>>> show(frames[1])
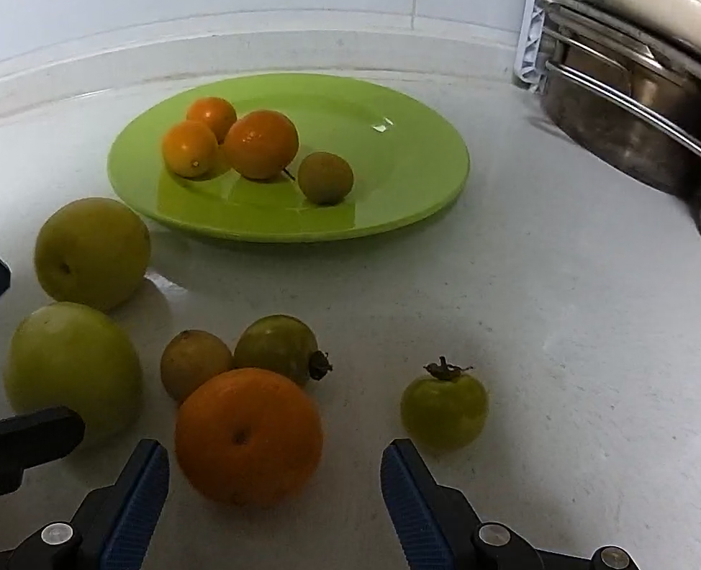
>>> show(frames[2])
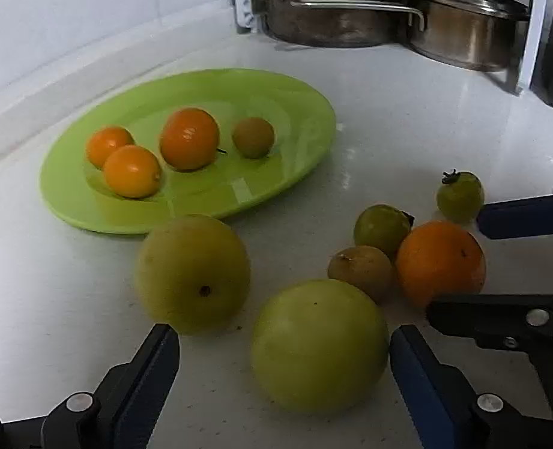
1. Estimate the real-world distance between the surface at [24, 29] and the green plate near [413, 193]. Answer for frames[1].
Around 425 millimeters.
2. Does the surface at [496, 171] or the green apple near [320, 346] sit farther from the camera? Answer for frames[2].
The surface at [496, 171], by depth.
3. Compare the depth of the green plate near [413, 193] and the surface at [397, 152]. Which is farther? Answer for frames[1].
That's the surface at [397, 152].
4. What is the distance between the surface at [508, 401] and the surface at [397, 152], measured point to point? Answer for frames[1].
roughly 175 millimeters
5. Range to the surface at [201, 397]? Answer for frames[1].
114 millimeters, roughly.
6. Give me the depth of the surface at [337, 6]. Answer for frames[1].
Estimated at 388 millimeters.
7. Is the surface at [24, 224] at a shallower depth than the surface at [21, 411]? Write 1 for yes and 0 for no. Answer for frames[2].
0
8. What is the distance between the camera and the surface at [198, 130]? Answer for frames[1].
I'd estimate 230 millimeters.
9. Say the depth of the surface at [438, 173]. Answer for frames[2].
It's about 234 millimeters away.
